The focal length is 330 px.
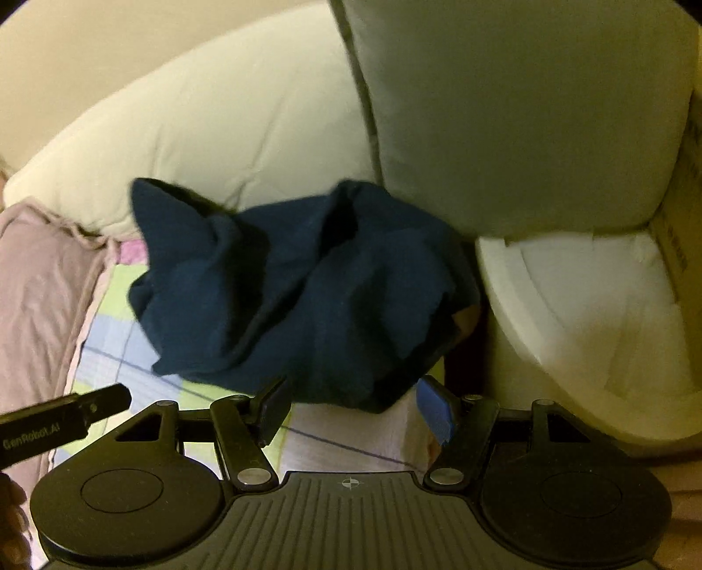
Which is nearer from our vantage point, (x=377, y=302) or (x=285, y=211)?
(x=377, y=302)

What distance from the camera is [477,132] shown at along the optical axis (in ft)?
0.783

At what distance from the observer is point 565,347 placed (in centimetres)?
28.1

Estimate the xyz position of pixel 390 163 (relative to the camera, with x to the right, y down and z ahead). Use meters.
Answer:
(0.041, -0.141, 0.308)

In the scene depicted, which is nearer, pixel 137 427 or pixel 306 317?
pixel 137 427

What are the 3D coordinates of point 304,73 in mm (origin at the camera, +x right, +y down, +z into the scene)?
(-46, -232, 268)

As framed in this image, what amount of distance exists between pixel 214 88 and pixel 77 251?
494mm

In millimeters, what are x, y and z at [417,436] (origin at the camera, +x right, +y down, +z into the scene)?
(69, 137, 310)

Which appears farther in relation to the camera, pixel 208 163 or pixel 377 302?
pixel 208 163

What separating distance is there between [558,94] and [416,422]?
337 mm

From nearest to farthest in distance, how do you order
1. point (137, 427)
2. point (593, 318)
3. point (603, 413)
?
1. point (137, 427)
2. point (603, 413)
3. point (593, 318)

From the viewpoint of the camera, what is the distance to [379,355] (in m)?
0.281

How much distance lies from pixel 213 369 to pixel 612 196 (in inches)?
18.66

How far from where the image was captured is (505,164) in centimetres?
25.9

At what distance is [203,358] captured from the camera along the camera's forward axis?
0.321 metres

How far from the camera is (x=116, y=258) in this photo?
53.8 centimetres

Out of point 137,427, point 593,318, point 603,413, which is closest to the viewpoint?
point 137,427

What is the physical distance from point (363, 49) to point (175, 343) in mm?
362

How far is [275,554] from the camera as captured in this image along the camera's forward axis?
37 mm

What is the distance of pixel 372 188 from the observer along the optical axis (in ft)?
1.102

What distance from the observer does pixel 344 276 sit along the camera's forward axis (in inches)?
12.54

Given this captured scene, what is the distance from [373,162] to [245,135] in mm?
151

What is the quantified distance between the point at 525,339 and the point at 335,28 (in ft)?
1.203
